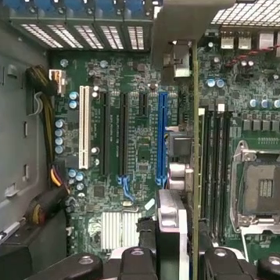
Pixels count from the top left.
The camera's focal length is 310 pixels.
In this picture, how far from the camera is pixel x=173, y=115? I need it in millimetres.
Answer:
328 millimetres.
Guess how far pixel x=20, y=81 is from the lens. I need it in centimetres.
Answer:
26.3 centimetres.
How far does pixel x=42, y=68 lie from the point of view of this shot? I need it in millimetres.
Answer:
267 millimetres.
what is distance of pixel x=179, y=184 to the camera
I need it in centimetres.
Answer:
13.9 centimetres.
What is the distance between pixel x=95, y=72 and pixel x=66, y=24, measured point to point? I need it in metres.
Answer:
0.099 metres.
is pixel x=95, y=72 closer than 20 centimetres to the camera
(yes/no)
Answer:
No.
